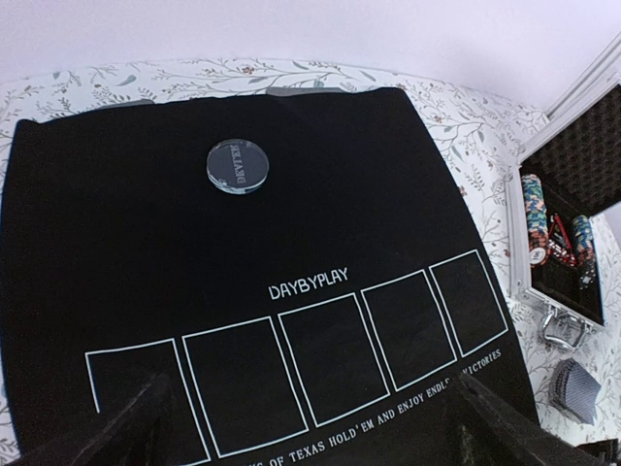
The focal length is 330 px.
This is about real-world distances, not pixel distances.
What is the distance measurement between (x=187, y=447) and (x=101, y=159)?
0.854ft

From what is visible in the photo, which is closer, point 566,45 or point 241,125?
point 241,125

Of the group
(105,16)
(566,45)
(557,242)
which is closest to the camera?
(105,16)

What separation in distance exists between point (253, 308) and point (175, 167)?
0.149 meters

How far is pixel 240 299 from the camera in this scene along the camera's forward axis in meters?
0.253

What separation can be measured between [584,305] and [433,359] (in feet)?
1.005

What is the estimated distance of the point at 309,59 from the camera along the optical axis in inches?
16.91

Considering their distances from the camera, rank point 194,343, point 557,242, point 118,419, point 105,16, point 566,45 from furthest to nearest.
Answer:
1. point 566,45
2. point 557,242
3. point 105,16
4. point 194,343
5. point 118,419

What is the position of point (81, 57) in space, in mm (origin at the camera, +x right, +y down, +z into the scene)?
(-280, -212, 306)

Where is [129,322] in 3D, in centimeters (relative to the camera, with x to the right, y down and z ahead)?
(-13.4, 7.1, 21.7)

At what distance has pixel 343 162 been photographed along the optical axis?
346 mm

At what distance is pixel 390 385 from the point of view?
0.828 feet

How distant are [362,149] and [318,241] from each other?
132mm

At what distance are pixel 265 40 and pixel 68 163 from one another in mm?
282

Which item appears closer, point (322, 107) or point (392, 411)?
point (392, 411)

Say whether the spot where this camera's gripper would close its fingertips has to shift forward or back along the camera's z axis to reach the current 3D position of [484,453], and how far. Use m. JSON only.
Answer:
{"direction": "back", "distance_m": 0.023}

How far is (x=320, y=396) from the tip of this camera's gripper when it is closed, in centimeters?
16.1

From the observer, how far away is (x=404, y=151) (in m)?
0.379

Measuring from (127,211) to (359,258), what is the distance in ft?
0.693

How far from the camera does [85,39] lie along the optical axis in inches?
11.31

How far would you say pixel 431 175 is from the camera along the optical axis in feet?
1.220

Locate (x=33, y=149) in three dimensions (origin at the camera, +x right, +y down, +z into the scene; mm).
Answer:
(-280, -81, 251)

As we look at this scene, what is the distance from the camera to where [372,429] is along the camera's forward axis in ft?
0.758

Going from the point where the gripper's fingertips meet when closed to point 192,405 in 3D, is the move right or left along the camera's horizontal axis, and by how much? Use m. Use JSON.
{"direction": "left", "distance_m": 0.083}

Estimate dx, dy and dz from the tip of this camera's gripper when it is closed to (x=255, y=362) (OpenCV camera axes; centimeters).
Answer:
(-3.9, 4.9, 14.0)

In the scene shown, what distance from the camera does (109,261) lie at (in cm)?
23.3
